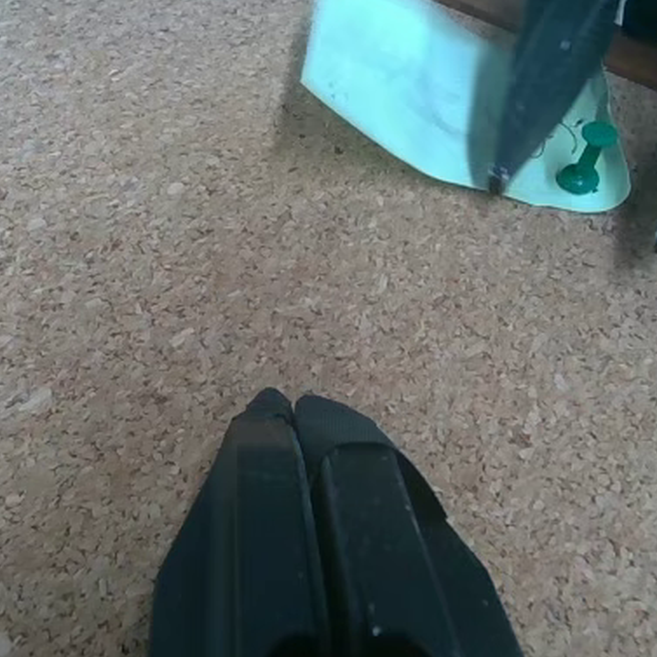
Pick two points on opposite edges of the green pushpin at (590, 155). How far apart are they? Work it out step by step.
Actual span ≈ 1.5 cm
Edges: (570, 193), (608, 124)
Apparent span = sqrt((608 - 570)^2 + (193 - 124)^2) = 79 px
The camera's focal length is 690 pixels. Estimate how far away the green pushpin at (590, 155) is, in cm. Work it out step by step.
Distance from the camera = focal length * actual span / apparent span = 690 * 1.5 / 79 = 13.1 cm
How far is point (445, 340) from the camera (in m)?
0.117
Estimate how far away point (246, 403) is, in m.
0.108
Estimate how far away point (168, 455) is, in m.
0.102
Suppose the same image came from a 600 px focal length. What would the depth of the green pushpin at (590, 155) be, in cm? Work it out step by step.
Distance from the camera = focal length * actual span / apparent span = 600 * 1.5 / 79 = 11.4 cm
